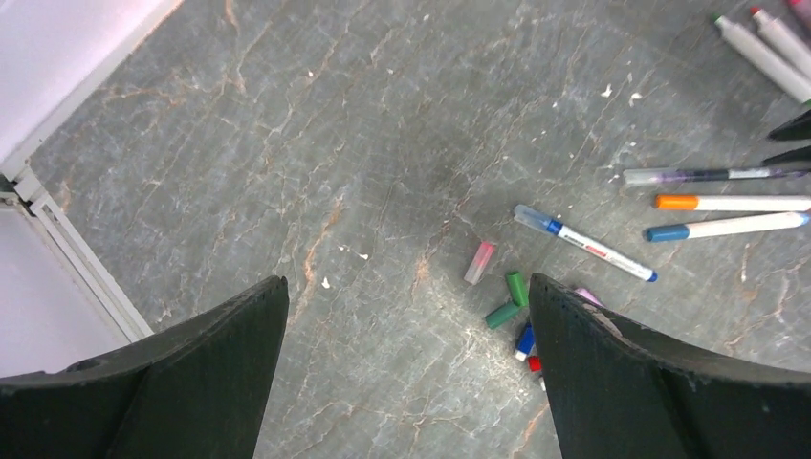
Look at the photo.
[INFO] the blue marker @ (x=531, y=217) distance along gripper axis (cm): 16.4
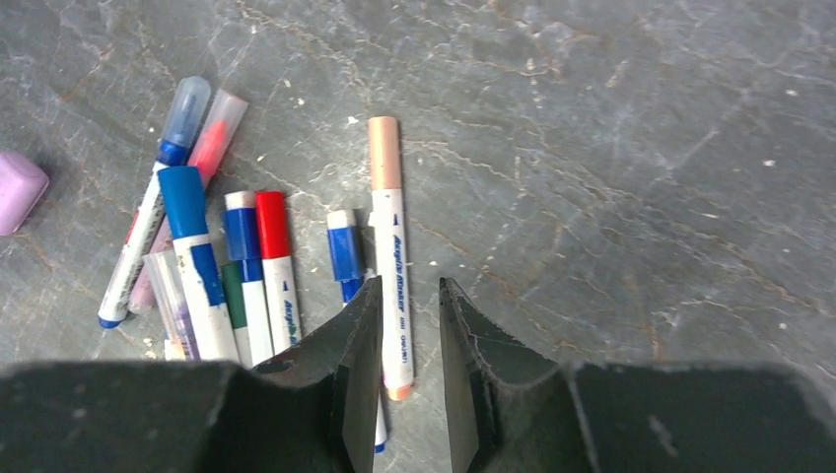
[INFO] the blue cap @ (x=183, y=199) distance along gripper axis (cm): 4.7
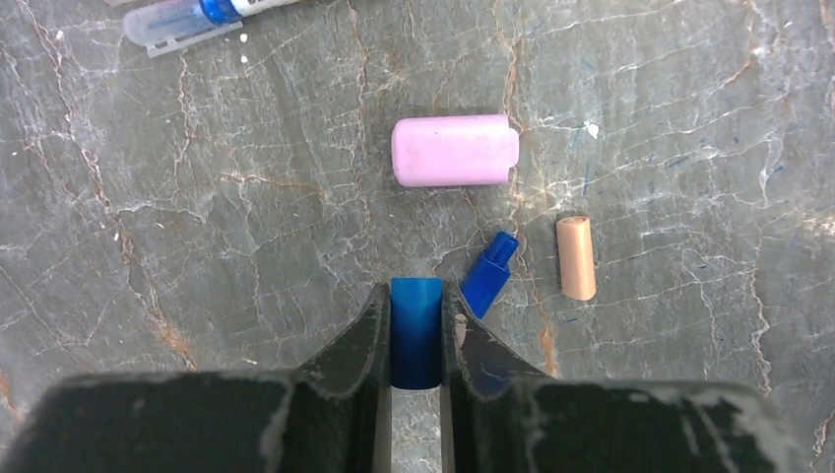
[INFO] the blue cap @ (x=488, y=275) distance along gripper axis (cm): 1.1
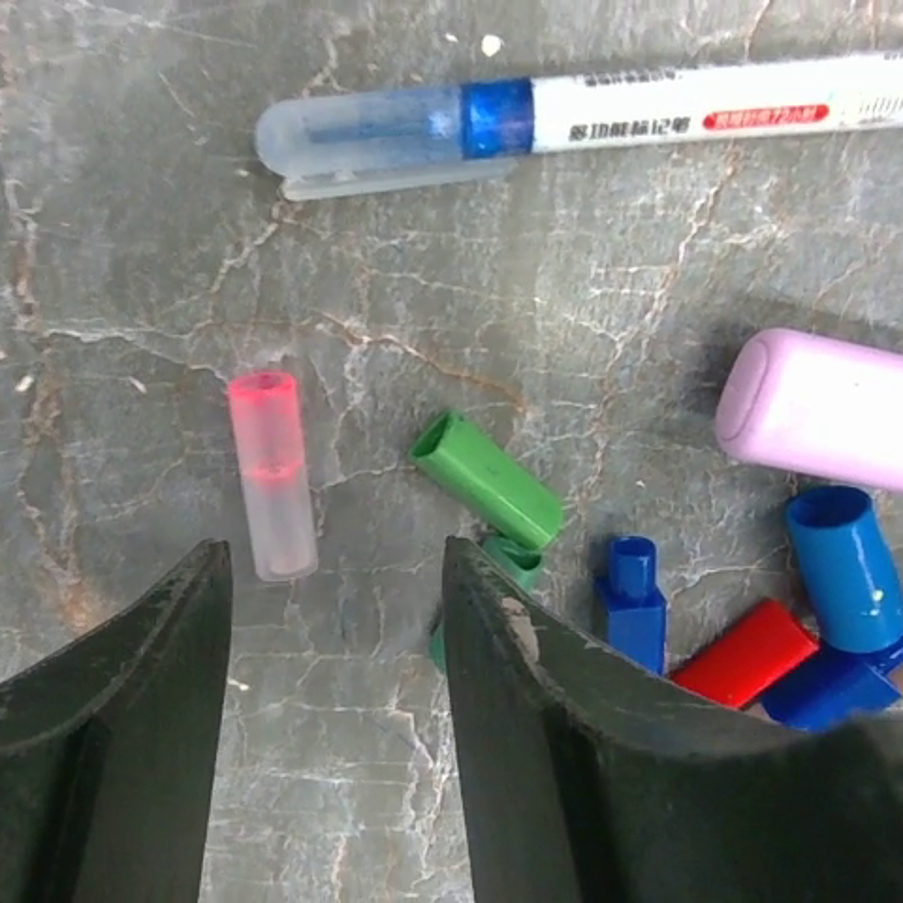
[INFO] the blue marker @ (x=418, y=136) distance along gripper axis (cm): 3.8
